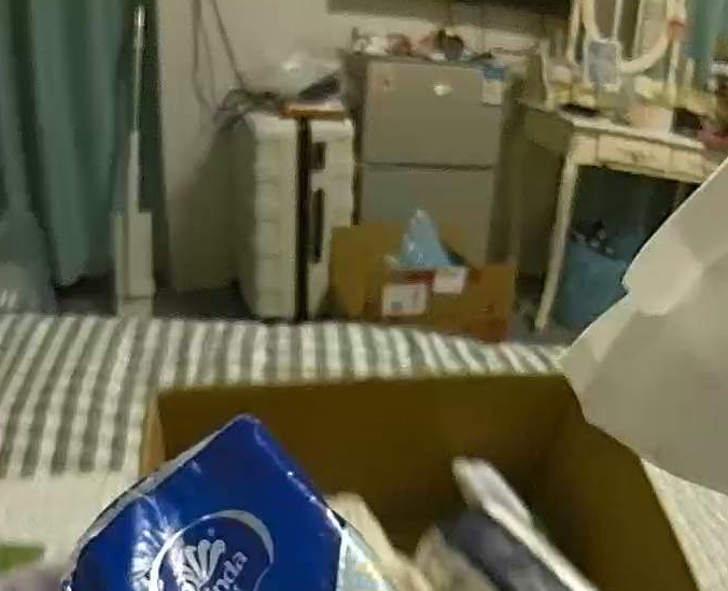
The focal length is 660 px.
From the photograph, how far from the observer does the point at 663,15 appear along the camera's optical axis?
2.03 metres

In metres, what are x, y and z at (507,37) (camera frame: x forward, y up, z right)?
(2.058, 0.876, 0.473)

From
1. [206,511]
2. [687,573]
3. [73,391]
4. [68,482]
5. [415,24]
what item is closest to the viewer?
[206,511]

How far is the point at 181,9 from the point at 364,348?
1709 millimetres

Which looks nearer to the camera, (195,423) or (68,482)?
(195,423)

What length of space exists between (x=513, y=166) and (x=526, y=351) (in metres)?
1.74

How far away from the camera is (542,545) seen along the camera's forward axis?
0.26 meters

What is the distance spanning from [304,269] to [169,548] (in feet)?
5.69

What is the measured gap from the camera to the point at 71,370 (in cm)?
43.8

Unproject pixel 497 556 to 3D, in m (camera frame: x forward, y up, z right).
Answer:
(0.249, -0.102, 0.055)

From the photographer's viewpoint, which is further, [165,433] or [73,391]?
[73,391]

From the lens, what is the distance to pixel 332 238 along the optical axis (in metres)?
1.77

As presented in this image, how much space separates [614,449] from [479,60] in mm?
1679

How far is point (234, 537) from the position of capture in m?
0.10

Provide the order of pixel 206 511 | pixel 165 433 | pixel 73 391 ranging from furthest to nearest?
1. pixel 73 391
2. pixel 165 433
3. pixel 206 511

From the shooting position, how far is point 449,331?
162.3 centimetres

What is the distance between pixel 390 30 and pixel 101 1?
872 mm

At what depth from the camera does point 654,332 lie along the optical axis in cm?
11.2

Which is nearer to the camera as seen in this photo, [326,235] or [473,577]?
[473,577]

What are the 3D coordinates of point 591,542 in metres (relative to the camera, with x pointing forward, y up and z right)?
(0.304, -0.117, 0.117)

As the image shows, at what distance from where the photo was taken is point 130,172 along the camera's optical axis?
6.372 ft

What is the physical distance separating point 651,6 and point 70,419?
230.0cm

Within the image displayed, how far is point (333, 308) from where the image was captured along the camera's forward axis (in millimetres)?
1815
